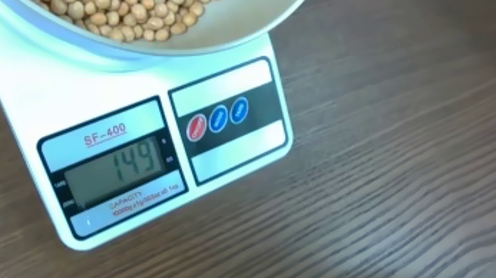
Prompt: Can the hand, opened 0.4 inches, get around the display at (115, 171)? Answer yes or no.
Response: No.

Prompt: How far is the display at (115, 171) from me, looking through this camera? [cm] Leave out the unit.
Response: 24.0

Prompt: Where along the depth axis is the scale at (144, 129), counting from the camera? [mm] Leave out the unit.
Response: 243

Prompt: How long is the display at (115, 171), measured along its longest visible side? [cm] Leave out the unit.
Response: 4.9

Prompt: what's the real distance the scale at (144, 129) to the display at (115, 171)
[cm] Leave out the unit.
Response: 2.6

